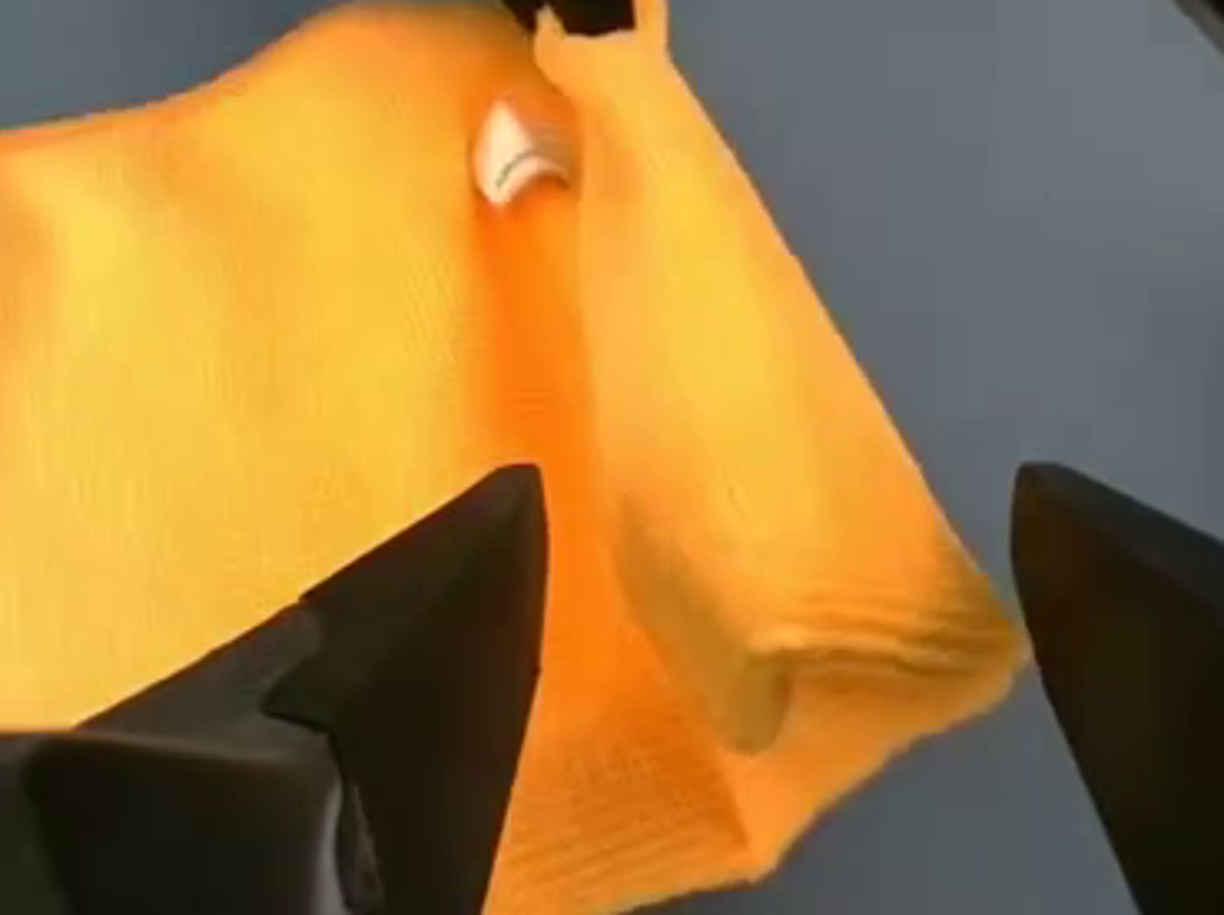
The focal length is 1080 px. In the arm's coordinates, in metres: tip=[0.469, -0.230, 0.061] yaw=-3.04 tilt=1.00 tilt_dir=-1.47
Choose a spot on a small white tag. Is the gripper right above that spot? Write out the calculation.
Small white tag: pixel (519, 154)
Spot straight below the gripper: (768, 587)
Offset right in the image ~ -0.038 m
Offset up in the image ~ 0.085 m
Image right, in the arm's axes = (cos(yaw), sin(yaw)) = (cos(-3.04), sin(-3.04)) = (-0.995, -0.101)
Image up, in the arm's axes = (-sin(yaw), cos(yaw)) = (0.101, -0.995)
Move = offset right * image right + offset up * image up = -0.038 * (-0.995, -0.101) + 0.085 * (0.101, -0.995) = (0.046, -0.081) m
Goal = tip + move = (0.469, -0.230) + (0.046, -0.081) = (0.515, -0.311) m
Length of the move = sqrt(0.046**2 + (-0.081)**2) = 0.093 m
Lined up (within 0.02 m)? 0.093 >= 0.02, so no
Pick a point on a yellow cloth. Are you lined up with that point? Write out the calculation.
Yellow cloth: pixel (61, 372)
Spot straight below the gripper: (768, 587)
Offset right in the image ~ -0.113 m
Offset up in the image ~ 0.050 m
Image right, in the arm's axes = (cos(yaw), sin(yaw)) = (cos(-3.04), sin(-3.04)) = (-0.995, -0.101)
Image up, in the arm's axes = (-sin(yaw), cos(yaw)) = (0.101, -0.995)
Move = offset right * image right + offset up * image up = -0.113 * (-0.995, -0.101) + 0.050 * (0.101, -0.995) = (0.117, -0.038) m
Goal = tip + move = (0.469, -0.230) + (0.117, -0.038) = (0.586, -0.268) m
Length of the move = sqrt(0.117**2 + (-0.038)**2) = 0.123 m
Lined up (within 0.02 m)? 0.123 >= 0.02, so no
